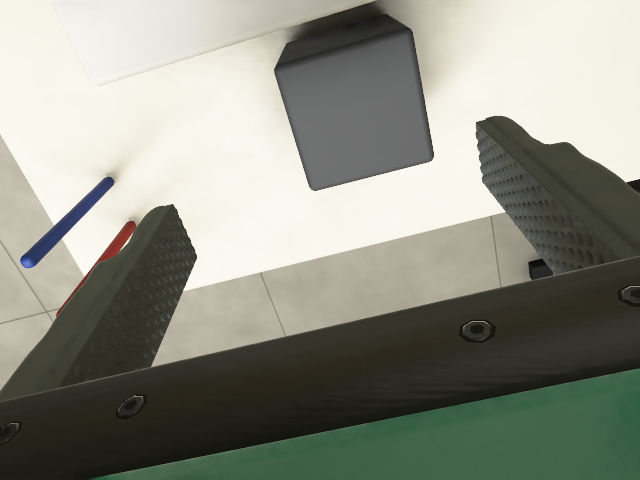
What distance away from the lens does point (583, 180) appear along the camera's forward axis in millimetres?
115

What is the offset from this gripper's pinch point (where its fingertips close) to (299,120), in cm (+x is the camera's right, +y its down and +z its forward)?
(-1.4, -4.9, 9.3)

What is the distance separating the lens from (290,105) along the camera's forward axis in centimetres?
27.4

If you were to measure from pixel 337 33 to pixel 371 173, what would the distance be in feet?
0.310

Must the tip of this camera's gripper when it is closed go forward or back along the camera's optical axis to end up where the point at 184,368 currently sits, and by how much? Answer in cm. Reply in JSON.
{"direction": "back", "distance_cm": 10.7}

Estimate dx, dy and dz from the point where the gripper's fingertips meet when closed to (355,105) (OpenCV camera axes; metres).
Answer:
(0.017, -0.056, 0.089)

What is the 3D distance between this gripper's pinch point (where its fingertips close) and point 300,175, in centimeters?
21.7

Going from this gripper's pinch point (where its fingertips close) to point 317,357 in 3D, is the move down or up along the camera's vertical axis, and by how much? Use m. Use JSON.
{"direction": "down", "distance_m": 0.034}

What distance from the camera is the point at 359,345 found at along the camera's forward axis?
7.2 centimetres

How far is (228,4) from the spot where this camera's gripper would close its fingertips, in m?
0.080

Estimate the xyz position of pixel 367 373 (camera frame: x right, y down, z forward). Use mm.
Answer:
(6, 18, 66)

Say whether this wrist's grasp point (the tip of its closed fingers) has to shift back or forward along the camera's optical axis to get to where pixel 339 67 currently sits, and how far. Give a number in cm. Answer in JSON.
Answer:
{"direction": "forward", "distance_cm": 8.0}

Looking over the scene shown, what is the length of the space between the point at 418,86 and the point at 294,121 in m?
0.069

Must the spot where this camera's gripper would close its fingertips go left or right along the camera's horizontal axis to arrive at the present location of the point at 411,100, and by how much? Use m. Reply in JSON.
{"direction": "right", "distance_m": 0.047}

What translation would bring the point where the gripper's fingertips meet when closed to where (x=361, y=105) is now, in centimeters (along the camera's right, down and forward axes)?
(2.0, -5.6, 8.9)

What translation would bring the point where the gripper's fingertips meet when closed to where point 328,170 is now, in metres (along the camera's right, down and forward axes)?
(0.002, -0.023, 0.106)

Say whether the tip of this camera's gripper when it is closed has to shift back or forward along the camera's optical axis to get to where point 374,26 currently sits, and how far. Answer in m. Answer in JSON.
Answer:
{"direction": "forward", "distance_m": 0.109}

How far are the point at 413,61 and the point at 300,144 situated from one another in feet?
0.244

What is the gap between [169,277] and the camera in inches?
6.59

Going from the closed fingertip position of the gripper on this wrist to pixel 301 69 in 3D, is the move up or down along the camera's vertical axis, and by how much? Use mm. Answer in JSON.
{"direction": "up", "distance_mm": 72}
